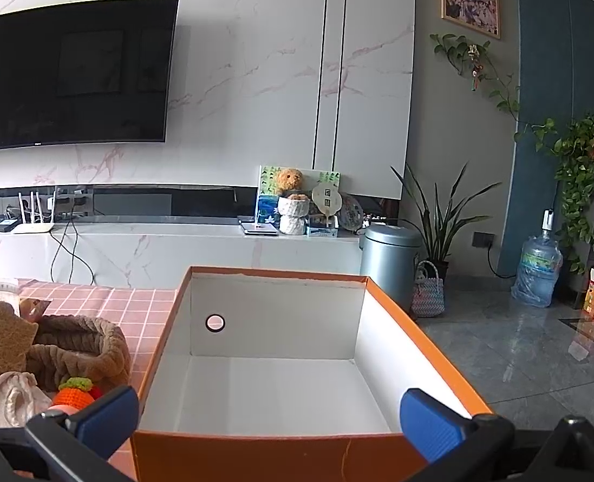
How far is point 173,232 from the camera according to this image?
5.312 ft

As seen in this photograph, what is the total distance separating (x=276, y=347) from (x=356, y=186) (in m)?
1.59

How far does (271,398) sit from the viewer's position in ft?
1.28

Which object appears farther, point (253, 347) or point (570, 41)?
point (570, 41)

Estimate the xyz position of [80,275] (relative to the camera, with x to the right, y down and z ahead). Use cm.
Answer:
(-90.0, 12.4, 152.1)

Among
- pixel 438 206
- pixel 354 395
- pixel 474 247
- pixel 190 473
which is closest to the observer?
pixel 190 473

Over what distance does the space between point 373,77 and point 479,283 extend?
1.33m

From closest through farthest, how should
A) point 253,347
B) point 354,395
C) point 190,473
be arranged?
point 190,473 → point 354,395 → point 253,347

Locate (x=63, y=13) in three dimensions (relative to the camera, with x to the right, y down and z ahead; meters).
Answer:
(-1.008, -1.070, 1.389)

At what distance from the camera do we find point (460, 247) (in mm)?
2205

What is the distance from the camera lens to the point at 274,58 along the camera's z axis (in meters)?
1.76

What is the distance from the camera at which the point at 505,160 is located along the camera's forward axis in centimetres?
214.3

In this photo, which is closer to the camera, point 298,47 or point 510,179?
point 298,47

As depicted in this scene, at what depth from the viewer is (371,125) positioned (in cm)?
192.6

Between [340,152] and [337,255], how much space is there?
51.8 centimetres

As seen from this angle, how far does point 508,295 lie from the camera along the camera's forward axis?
226.1 cm

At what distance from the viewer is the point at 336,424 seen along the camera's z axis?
1.168ft

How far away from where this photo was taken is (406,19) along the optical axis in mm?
1842

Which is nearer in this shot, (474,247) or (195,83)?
(195,83)

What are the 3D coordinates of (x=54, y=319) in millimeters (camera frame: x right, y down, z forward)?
(-296, 89, 426)

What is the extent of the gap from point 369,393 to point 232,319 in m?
0.18

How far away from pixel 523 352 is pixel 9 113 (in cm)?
249.2

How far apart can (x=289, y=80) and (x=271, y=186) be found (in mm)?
512
